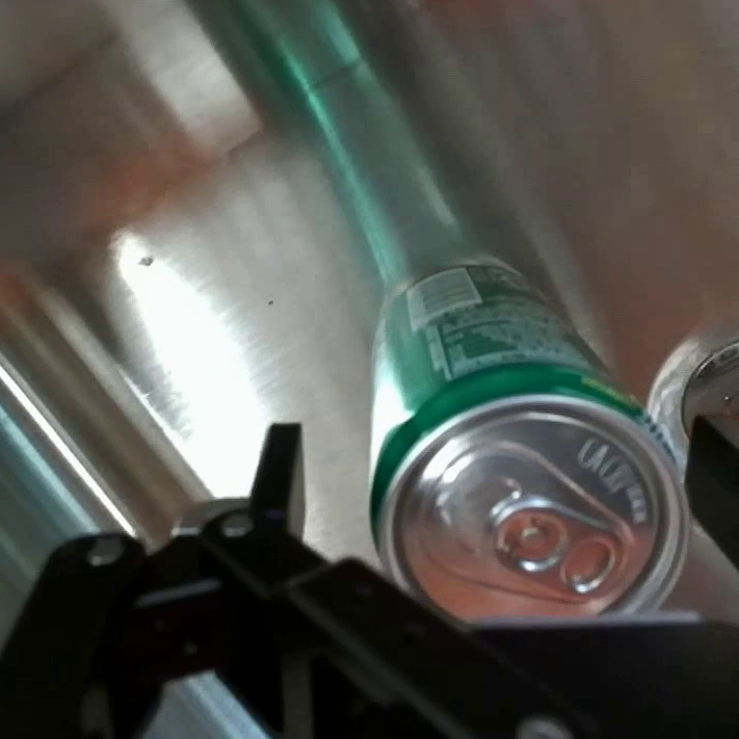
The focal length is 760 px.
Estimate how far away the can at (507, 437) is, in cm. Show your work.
Actual size ≈ 5.0 cm
Edges: (373, 442), (661, 433)
Apparent size = √((661 - 373)² + (442 - 433)²) = 288 px
Distance from the camera = focal length × actual size / apparent size = 760 × 5.0 / 288 = 13.2 cm
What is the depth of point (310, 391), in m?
0.23
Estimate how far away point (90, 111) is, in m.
0.20
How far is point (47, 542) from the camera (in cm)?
20.9
